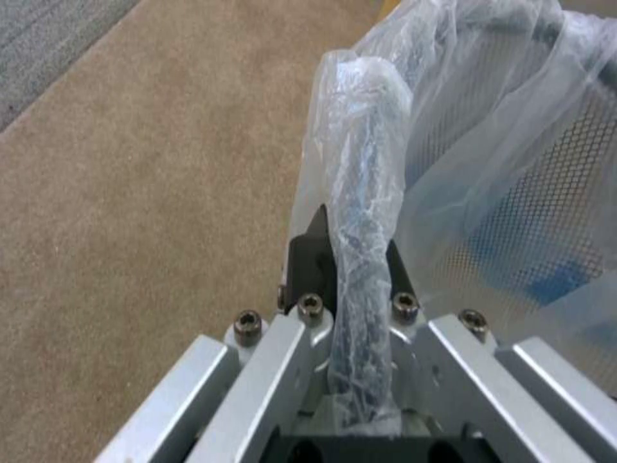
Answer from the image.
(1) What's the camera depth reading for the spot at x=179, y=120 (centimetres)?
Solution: 57.9
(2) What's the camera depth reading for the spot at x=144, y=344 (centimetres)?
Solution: 40.0
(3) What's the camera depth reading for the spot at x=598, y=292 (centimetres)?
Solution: 18.8
